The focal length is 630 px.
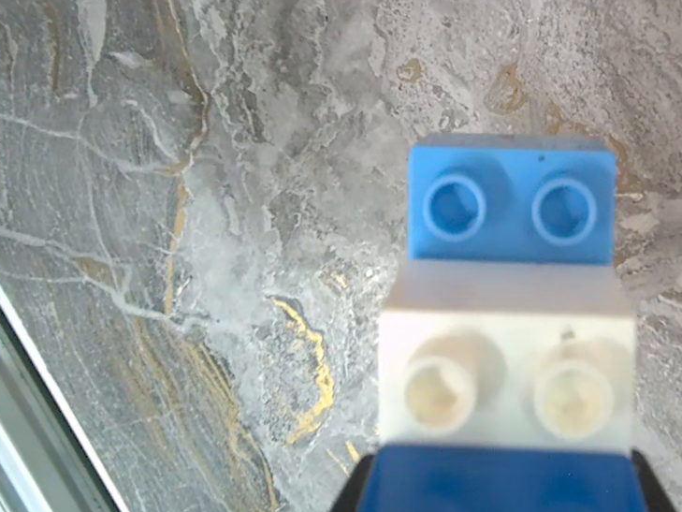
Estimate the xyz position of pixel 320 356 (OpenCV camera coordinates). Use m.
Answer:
(-0.005, 0.032, 0.247)

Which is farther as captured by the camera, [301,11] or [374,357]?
[374,357]

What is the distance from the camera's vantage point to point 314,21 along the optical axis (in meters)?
0.216

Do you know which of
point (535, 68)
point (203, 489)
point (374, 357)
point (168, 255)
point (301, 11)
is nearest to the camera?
point (535, 68)

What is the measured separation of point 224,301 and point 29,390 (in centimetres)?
9.4

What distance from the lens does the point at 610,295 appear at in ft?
0.257

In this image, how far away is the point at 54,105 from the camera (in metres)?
0.261

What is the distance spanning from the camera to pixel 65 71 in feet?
0.840

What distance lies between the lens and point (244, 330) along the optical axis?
0.839 feet

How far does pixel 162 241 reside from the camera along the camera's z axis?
10.19 inches

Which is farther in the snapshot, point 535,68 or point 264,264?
point 264,264

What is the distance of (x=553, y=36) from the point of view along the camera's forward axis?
0.187 m

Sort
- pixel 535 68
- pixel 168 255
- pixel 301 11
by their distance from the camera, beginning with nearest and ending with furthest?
1. pixel 535 68
2. pixel 301 11
3. pixel 168 255

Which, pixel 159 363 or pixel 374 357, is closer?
pixel 374 357

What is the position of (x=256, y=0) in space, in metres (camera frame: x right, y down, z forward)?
(-0.028, -0.083, 0.222)

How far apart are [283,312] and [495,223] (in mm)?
164

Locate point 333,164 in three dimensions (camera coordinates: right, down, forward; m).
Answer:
(-0.001, -0.031, 0.227)

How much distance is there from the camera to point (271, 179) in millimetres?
237

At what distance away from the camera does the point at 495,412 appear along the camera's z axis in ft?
0.262

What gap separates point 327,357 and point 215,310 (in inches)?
1.77

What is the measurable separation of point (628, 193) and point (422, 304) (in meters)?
0.140
